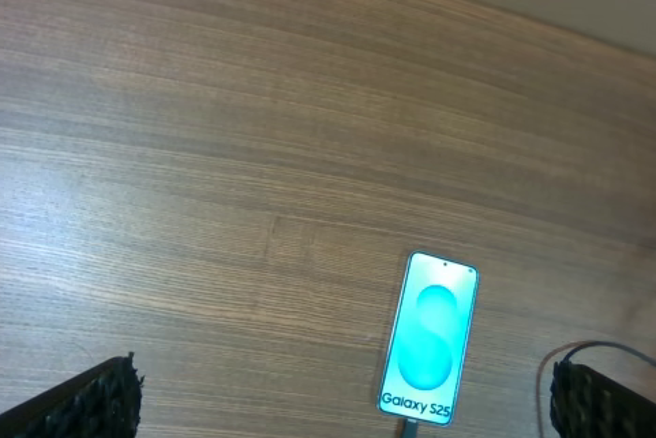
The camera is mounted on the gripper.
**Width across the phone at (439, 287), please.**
6.9 cm

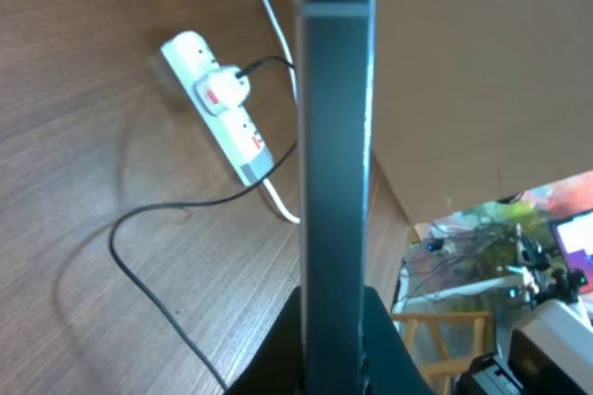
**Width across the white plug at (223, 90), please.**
6.5 cm

